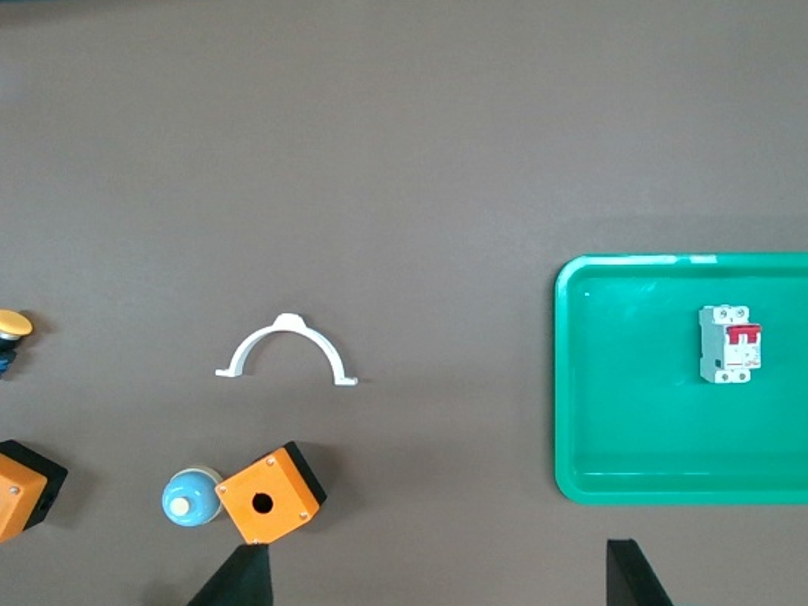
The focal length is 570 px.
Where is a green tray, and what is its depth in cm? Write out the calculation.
Position in the image: (647, 433)
Edge pixels: (715, 254), (715, 501)
Size in pixels = 501 − 254 = 247 px
True size ≈ 25.9 cm
Distance = focal length × true size / size in pixels = 570 × 25.9 / 247 = 59.8 cm
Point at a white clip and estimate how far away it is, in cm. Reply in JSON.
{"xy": [287, 322], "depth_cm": 61.3}
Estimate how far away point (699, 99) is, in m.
0.598
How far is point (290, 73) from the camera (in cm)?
60.5
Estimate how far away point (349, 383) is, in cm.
61.9
